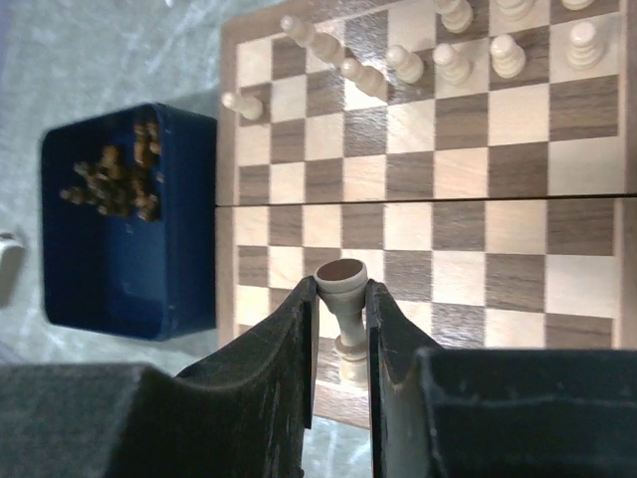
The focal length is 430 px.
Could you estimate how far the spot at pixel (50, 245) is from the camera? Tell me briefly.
Roughly 43.6 centimeters from the viewpoint.

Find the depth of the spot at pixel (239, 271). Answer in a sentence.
The camera is 33.2 centimeters from the spot at pixel (239, 271).

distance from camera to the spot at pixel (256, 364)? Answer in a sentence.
It's about 8.0 centimeters away.

